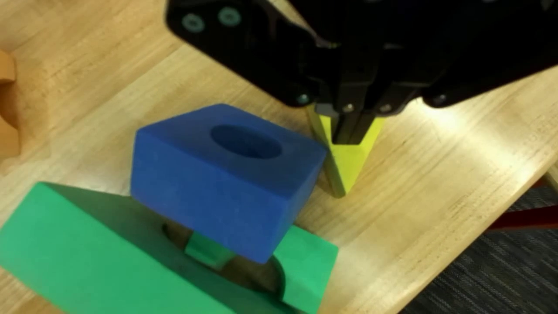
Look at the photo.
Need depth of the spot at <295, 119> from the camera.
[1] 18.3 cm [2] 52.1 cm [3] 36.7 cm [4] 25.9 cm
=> [4] 25.9 cm
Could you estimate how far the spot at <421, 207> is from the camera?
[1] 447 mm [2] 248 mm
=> [2] 248 mm
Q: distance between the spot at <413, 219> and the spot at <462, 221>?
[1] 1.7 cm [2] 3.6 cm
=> [2] 3.6 cm
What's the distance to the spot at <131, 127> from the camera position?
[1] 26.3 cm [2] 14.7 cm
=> [1] 26.3 cm
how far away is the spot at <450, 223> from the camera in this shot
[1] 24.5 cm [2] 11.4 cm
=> [1] 24.5 cm
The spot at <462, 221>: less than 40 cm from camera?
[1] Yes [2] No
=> [1] Yes
